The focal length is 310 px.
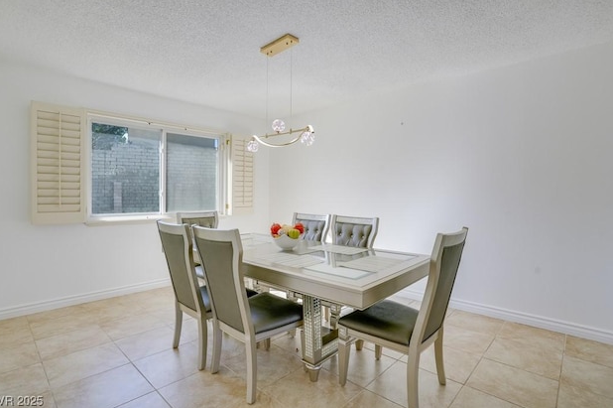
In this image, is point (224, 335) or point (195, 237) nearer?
point (195, 237)

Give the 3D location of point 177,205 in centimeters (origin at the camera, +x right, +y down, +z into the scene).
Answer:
(-174, 3, 420)

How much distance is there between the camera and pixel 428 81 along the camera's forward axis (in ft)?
11.2

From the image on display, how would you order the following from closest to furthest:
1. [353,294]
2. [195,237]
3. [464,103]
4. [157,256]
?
[353,294] < [195,237] < [464,103] < [157,256]

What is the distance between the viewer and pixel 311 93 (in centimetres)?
383

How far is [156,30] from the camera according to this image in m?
2.30

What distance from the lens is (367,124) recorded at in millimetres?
3972

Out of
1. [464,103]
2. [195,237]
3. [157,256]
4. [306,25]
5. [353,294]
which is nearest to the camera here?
[353,294]

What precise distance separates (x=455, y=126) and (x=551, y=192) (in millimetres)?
1054

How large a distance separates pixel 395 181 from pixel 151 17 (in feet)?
9.32

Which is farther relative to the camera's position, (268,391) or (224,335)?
(224,335)

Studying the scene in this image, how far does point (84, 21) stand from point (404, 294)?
12.8ft

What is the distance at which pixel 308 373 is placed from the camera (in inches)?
80.0

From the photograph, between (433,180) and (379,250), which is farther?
(433,180)

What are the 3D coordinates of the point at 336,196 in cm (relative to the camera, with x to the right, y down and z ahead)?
(41, -11, 431)

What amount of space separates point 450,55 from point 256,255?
7.84ft

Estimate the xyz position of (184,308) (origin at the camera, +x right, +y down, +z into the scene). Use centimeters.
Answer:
(-88, 75, 227)

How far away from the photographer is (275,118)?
5.07m

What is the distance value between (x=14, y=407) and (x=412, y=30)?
344cm

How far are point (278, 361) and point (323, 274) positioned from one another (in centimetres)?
94

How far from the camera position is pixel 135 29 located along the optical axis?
7.51 feet

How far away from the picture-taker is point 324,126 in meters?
4.43

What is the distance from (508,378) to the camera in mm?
2051
